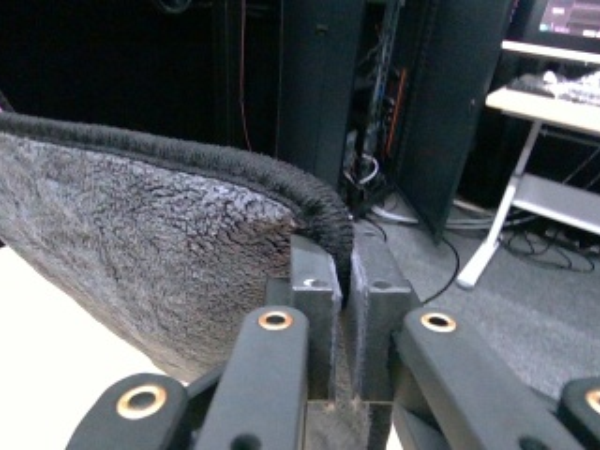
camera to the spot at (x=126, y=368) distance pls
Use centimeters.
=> 42.2 cm.
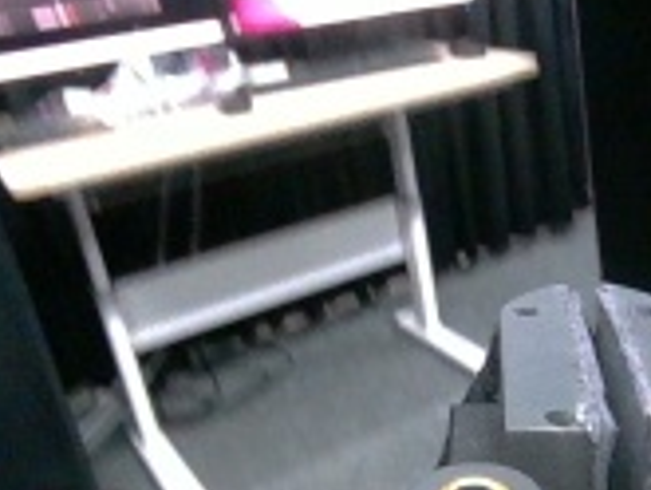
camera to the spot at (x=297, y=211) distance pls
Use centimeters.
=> 244.3 cm.
